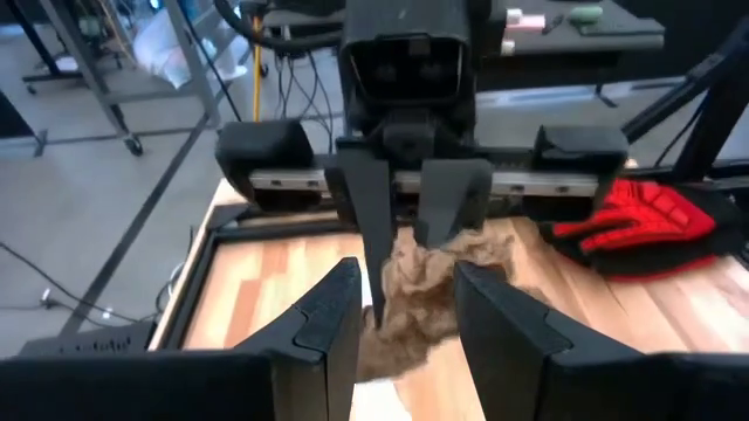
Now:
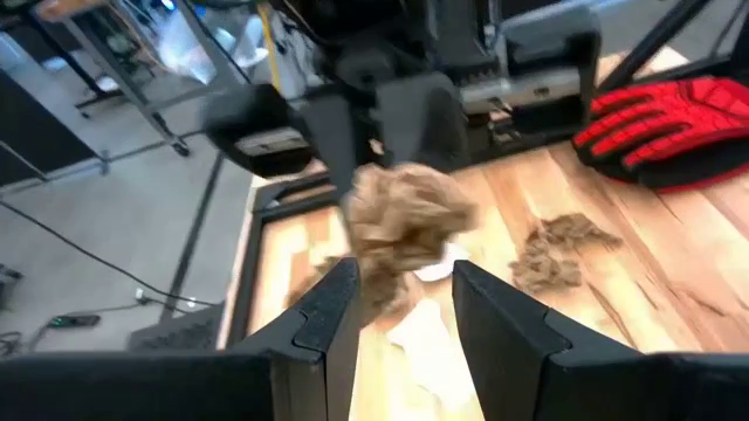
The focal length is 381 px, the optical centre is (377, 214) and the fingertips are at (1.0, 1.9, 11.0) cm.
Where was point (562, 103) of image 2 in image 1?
[571, 199]
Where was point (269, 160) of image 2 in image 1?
[274, 195]
